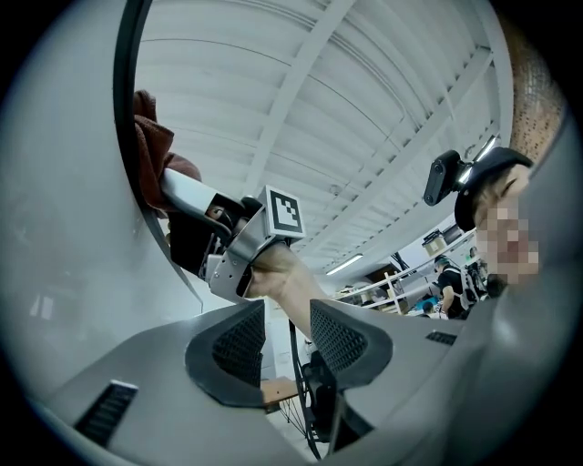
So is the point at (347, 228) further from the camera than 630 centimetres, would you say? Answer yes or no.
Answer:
No.
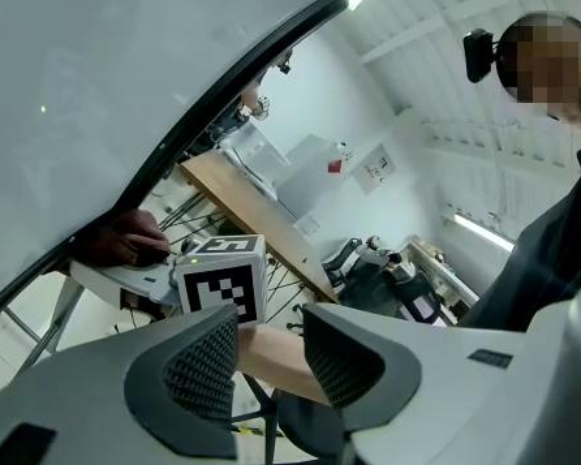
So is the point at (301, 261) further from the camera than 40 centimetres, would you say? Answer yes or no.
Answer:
Yes.
